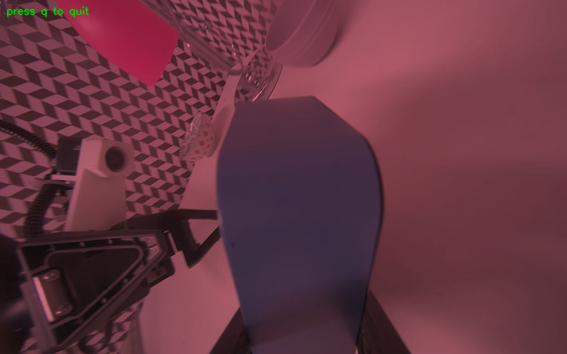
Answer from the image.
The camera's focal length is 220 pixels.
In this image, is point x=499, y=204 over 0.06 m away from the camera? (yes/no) Yes
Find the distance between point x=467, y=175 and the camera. 0.138 m
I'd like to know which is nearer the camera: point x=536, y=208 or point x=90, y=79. Point x=536, y=208
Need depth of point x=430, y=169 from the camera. 0.155 m
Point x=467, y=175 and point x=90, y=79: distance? 0.691 m
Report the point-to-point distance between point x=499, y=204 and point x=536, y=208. 0.014 m
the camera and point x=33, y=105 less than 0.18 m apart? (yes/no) No
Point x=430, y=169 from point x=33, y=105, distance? 0.693 m
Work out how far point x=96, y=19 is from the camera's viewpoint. 0.229 m
